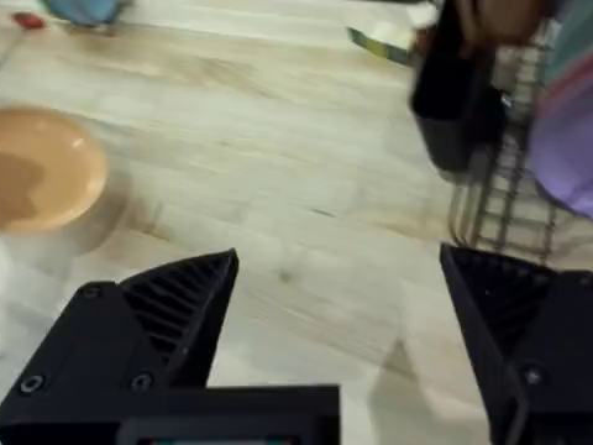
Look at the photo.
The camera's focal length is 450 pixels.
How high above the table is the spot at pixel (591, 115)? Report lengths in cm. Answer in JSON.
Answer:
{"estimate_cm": 10.2}
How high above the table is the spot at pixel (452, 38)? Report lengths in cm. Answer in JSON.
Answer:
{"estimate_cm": 9.8}
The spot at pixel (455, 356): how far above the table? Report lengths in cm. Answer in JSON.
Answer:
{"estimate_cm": 0.0}
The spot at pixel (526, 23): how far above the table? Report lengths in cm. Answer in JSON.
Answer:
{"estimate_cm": 21.7}
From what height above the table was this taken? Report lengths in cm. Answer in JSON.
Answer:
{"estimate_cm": 46.3}
